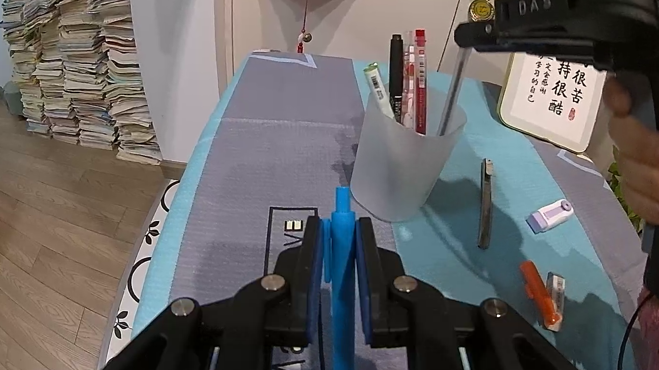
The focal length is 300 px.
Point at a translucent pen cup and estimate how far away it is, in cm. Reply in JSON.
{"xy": [398, 164], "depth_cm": 20.3}
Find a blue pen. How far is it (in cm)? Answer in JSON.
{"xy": [342, 218], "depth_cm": 11.9}
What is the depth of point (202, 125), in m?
0.741
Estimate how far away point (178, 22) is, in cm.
54.5
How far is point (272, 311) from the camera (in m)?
0.068
